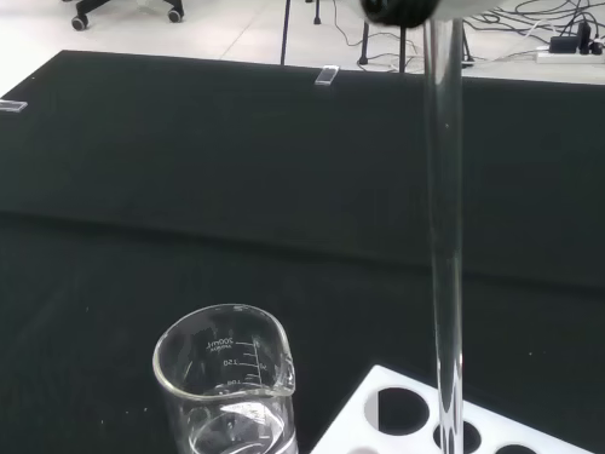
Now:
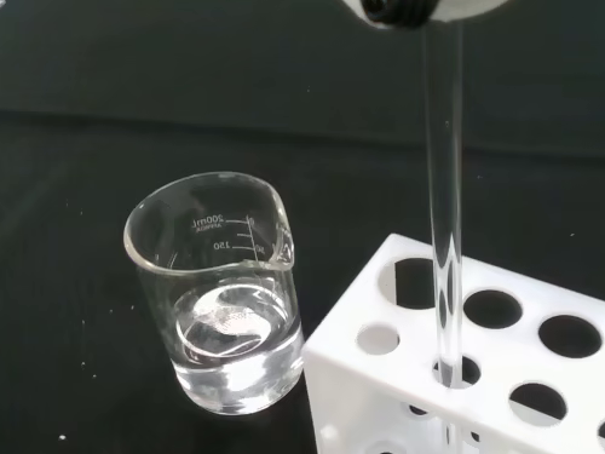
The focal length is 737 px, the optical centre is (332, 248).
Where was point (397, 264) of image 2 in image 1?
[380, 392]
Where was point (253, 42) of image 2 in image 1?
[254, 156]
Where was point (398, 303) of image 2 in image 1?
[380, 428]
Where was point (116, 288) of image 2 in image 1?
[130, 390]
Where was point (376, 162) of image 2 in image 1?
[363, 277]
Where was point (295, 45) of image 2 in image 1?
[292, 161]
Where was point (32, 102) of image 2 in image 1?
[53, 206]
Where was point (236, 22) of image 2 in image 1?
[239, 135]
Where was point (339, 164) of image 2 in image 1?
[329, 277]
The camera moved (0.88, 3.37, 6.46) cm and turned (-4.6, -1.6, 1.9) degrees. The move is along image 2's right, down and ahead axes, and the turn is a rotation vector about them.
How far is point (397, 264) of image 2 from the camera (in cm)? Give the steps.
In image 1: (380, 392)
Lens distortion: small
Corrected for the turn = (380, 392) rotated by (4.6, 1.6, -1.9) degrees = (404, 330)
Disparity in y = 330 - 264 = 66 px
Pixels from centre = 330 - 248 = 82 px
Depth = (focal length * move down - pixels from centre * move ahead) / disparity = (737 * 3.37 - 82 * 6.46) / 66 = (2483.69 - 529.72) / 66 = 1953.97 / 66 = 29.6 cm
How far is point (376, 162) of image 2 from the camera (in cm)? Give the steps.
In image 1: (363, 277)
Lens distortion: small
Corrected for the turn = (363, 277) rotated by (4.6, 1.6, -1.9) degrees = (384, 216)
Disparity in y = 216 - 162 = 54 px
Pixels from centre = 216 - 248 = -32 px
Depth = (focal length * move down - pixels from centre * move ahead) / disparity = (737 * 3.37 - (-32) * 6.46) / 54 = (2483.69 - (-206.72)) / 54 = 2690.41 / 54 = 49.8 cm
